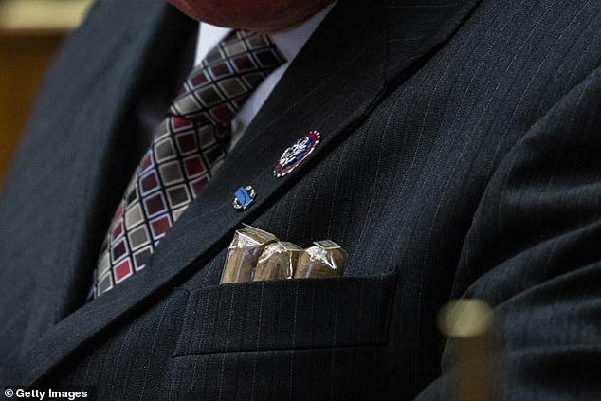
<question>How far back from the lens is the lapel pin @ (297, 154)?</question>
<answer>73.5 cm.</answer>
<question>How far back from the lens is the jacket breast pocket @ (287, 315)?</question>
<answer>67.0 cm.</answer>
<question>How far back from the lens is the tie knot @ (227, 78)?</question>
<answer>82.2 cm.</answer>
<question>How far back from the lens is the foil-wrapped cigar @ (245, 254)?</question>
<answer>69.8 cm.</answer>
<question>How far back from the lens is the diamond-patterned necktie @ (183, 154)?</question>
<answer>81.3 cm.</answer>
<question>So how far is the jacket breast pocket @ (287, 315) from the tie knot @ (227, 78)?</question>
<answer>I'd say 19.6 cm.</answer>
